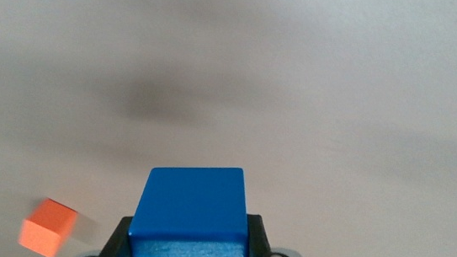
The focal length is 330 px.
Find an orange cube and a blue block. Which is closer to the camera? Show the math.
Orange cube: pixel (46, 228), depth ≈ 43.7 cm
Blue block: pixel (188, 227), depth ≈ 13.3 cm
Comparison: 13.3 < 43.7
Closer: blue block
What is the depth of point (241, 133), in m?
0.39
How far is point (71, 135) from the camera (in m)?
0.43
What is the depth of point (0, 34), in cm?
39.2
